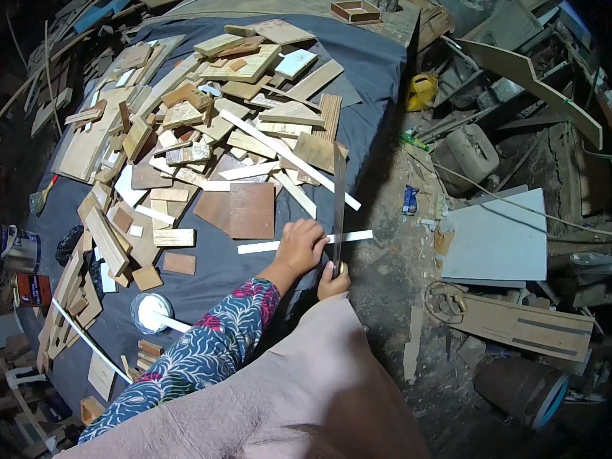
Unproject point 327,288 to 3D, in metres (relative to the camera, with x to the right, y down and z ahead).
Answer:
(0.045, 0.124, 0.485)

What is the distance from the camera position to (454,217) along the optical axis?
111.8cm

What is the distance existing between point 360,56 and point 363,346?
27.43 inches

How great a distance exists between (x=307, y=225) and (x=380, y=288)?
2.924ft

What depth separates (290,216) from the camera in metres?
0.47

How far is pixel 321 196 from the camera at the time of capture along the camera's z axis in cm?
48.5

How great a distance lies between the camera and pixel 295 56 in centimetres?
52.1

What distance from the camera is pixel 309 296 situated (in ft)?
1.62

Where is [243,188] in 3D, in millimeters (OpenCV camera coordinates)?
(-122, -81, 451)

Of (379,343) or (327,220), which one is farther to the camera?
(379,343)

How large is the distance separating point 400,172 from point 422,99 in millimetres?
550

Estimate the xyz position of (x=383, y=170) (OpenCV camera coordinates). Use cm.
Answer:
(45.1, -33.8, 128.2)

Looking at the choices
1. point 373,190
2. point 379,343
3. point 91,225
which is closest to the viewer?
point 91,225

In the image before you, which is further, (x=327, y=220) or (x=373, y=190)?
(x=373, y=190)

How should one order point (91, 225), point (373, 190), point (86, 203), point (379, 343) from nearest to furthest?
1. point (91, 225)
2. point (86, 203)
3. point (379, 343)
4. point (373, 190)

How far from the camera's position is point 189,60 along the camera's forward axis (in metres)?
0.52

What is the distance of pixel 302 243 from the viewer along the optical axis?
42.4 centimetres

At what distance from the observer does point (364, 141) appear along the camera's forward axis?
51.4 centimetres

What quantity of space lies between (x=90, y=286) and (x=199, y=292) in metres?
0.38

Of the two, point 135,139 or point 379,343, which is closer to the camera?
point 135,139

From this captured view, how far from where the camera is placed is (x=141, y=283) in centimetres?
43.6

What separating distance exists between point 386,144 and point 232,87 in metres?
1.03

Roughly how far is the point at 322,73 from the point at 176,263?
59.3 cm
